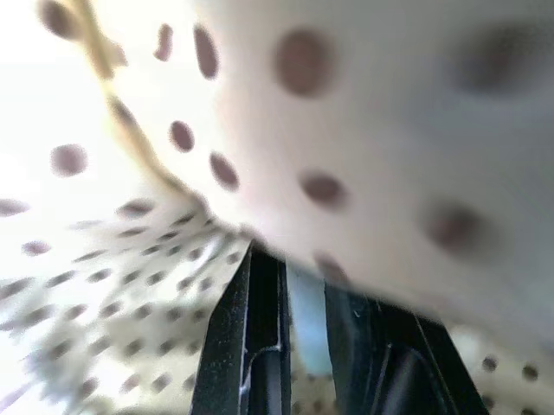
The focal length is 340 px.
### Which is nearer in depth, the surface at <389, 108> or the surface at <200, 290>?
Pretty sure it's the surface at <389, 108>.

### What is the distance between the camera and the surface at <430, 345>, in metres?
It's roughly 0.06 m from the lens.

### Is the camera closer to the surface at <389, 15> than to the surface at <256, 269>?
yes

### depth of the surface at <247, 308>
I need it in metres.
It's 0.07 m away.

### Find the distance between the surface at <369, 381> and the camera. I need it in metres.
Roughly 0.06 m from the viewpoint.

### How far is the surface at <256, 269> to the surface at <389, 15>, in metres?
About 0.05 m.

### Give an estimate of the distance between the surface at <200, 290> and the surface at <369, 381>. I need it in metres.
That's roughly 0.06 m.

